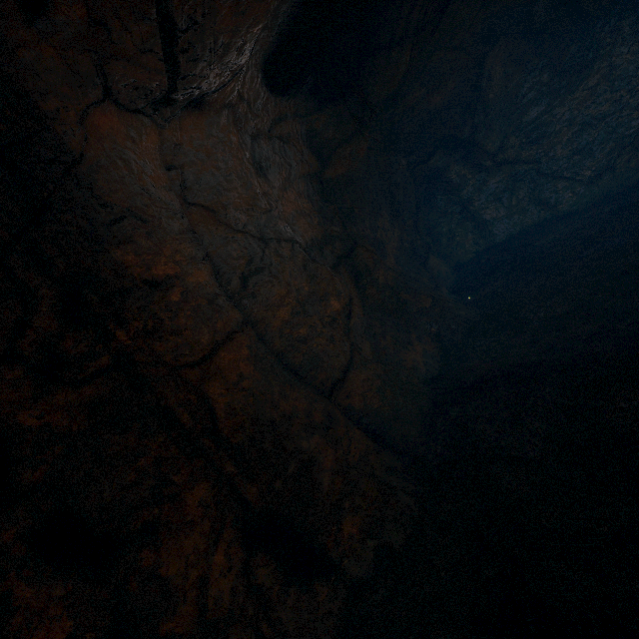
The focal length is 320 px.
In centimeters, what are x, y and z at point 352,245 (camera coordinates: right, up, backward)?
(62, 138, -591)

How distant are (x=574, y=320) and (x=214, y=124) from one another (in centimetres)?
514

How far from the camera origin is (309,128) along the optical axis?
17.9 ft

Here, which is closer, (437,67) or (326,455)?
(326,455)

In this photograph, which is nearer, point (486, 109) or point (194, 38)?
point (194, 38)

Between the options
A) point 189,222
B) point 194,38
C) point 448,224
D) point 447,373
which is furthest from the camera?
point 448,224

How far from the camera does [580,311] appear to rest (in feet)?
14.2

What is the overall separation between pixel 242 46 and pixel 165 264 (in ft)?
7.28

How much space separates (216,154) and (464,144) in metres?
7.76

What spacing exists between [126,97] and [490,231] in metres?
9.72

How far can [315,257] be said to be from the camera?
5.04 m

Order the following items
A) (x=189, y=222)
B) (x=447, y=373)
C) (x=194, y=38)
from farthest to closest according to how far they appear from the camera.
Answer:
(x=447, y=373)
(x=189, y=222)
(x=194, y=38)

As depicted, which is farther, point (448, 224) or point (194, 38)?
point (448, 224)

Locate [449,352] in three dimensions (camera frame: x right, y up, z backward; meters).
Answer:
(2.27, -0.58, -5.55)

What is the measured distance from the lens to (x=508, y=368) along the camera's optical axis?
3.71 metres

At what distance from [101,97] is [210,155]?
1.21 meters

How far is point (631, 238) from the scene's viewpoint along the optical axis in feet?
17.0

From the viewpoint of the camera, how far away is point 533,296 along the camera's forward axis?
5305 mm

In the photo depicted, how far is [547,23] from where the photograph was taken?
21.1 feet

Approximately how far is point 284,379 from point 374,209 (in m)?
5.22

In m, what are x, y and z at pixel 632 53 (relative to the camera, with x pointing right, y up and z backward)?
(6.69, 5.69, -6.83)

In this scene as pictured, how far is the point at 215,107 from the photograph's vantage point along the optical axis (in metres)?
3.58

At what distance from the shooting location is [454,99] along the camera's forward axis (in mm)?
7527
